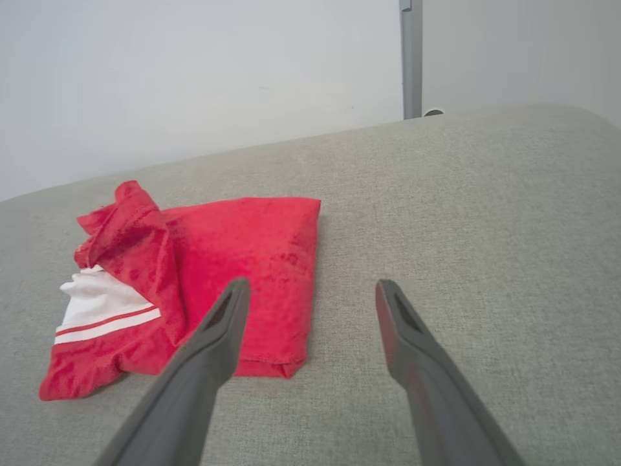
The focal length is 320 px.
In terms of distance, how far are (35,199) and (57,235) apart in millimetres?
220

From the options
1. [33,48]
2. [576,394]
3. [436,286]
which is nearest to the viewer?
[576,394]

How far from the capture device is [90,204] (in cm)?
46.1

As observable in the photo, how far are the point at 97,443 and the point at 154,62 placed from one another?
0.643m

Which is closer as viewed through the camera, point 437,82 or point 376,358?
point 376,358

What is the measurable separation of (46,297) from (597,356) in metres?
0.472

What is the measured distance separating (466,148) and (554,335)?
0.228 meters

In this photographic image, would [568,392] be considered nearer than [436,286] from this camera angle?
Yes

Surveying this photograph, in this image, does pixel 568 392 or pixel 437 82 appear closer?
pixel 568 392

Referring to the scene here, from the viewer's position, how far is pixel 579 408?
171 millimetres

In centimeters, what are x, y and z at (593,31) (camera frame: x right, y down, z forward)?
(55.1, -39.3, 59.0)

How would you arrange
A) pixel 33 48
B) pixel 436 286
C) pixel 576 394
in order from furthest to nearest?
pixel 33 48
pixel 436 286
pixel 576 394

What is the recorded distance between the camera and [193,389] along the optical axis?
0.224 feet

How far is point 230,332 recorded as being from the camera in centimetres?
8.5

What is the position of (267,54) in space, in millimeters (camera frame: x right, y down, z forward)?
(-81, -338, 597)

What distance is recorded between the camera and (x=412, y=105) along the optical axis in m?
0.690

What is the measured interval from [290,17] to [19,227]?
0.561 meters

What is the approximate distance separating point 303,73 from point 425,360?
2.104 ft

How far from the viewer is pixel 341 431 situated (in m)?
0.193

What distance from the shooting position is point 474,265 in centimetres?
24.4

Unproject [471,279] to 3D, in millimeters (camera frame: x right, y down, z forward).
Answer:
(120, 35, 237)

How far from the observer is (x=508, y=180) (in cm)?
30.2

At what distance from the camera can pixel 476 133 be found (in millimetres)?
382
